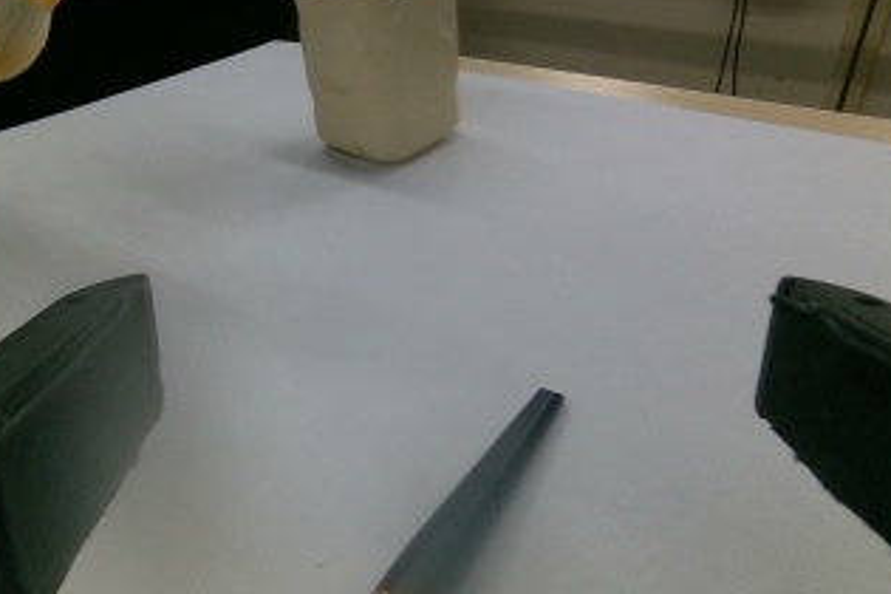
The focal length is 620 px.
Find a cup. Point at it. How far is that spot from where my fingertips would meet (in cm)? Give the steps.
Where the fingertips would meet: pixel (449, 289), depth ≈ 11.2 cm
Cup: pixel (380, 57), depth ≈ 35.5 cm
Forward = object depth - fingertip depth = 35.5 - 11.2 = 24.3 cm
Right of the fingertips ≈ -2.1 cm
Down from the fingertips ≈ -12.0 cm
Distance = √(forward² + right² + down²) = √(24.3² + (-2.1)² + (-12.0)²) = 27.2 cm
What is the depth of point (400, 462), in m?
0.20
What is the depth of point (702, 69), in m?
1.39
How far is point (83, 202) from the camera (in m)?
0.39
